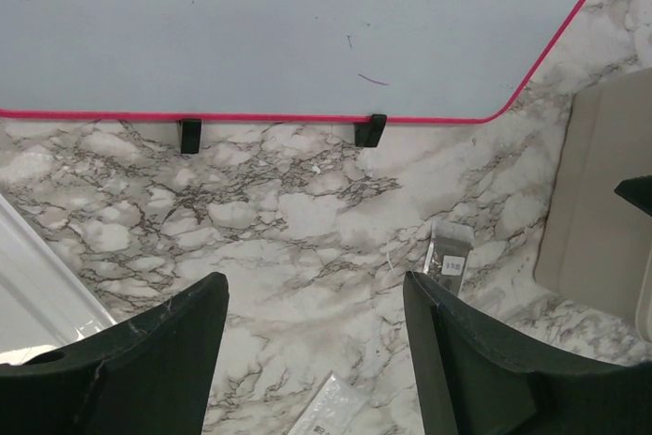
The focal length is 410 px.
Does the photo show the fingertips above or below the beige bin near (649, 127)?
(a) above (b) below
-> b
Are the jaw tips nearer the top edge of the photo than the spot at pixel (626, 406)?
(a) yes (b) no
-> a
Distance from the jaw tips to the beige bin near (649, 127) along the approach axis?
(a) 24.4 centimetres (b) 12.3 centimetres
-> a
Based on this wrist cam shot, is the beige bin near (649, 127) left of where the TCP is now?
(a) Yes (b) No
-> b
